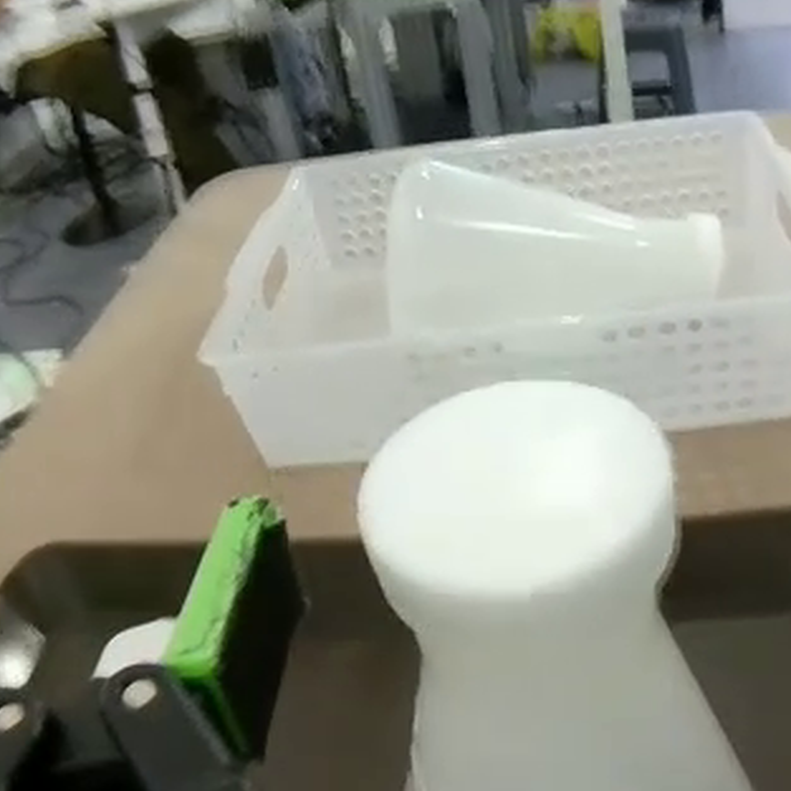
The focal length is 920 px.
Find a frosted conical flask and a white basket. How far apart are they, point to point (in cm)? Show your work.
Frosted conical flask: at (483, 251), depth ≈ 43.5 cm
White basket: at (319, 382), depth ≈ 38.5 cm
Difference in the image plane ≈ 9.0 cm
Depth difference = 43.5 − 38.5 = 5.0 cm
Straight-line distance = √(difference in the image plane² + depth difference²) = √(9.0² + 5.0²) = 10.3 cm
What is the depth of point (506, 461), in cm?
14.2
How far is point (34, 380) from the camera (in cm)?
75.4
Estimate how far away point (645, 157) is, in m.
0.536
